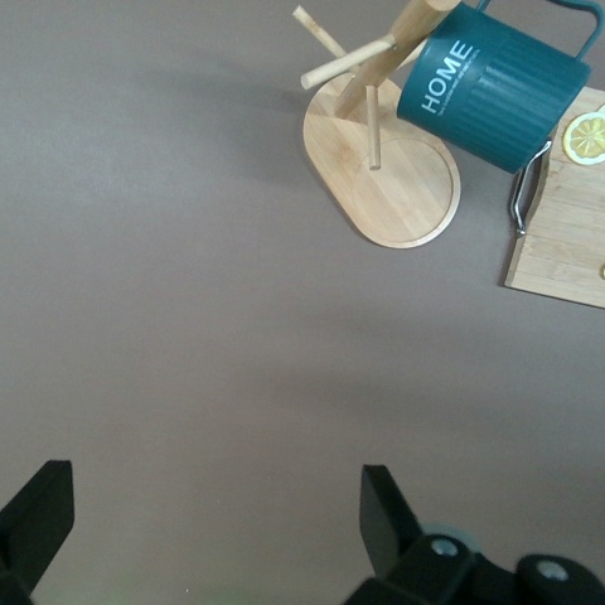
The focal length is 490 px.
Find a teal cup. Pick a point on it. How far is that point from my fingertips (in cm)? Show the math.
Where the fingertips would meet: pixel (217, 492), depth ≈ 16.4 cm
Teal cup: pixel (489, 88), depth ≈ 31.2 cm
Ahead = object depth - fingertip depth = 31.2 - 16.4 = 14.8 cm
Right of the fingertips ≈ 16.6 cm
Down from the fingertips ≈ -20.3 cm
Distance = sqrt(ahead^2 + right^2 + down^2) = sqrt(14.8^2 + 16.6^2 + (-20.3)^2) = 30.1 cm
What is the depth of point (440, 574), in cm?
9.6
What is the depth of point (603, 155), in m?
0.560
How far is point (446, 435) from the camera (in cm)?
63.2
